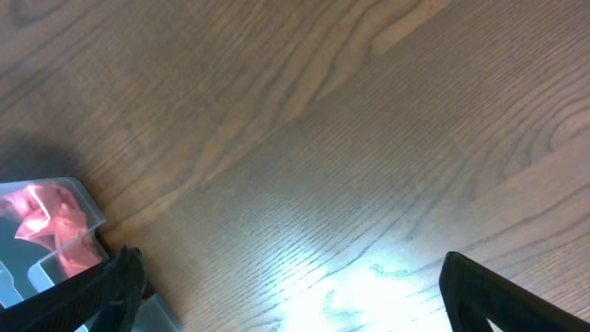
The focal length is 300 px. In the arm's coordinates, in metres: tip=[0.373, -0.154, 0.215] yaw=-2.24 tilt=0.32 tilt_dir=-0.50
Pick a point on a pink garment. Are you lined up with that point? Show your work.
Pink garment: at (43, 203)
Going straight down, the gripper lands at: (305, 174)
Offset right in the picture ≈ -0.251 m
Offset up in the picture ≈ -0.023 m
Picture right, in the arm's axes = (cos(yaw), sin(yaw)) = (cos(-2.24), sin(-2.24)) = (-0.620, -0.784)
Picture up, in the arm's axes = (-sin(yaw), cos(yaw)) = (0.784, -0.620)
Move = offset right * picture right + offset up * picture up = -0.251 * (-0.620, -0.784) + (-0.023) * (0.784, -0.620) = (0.138, 0.211) m
New position = tip + move = (0.373, -0.154) + (0.138, 0.211) = (0.511, 0.057) m
Length of the move = sqrt(0.138^2 + 0.211^2) = 0.252 m
Lined up (within 0.02 m)? 0.252 >= 0.02, so no
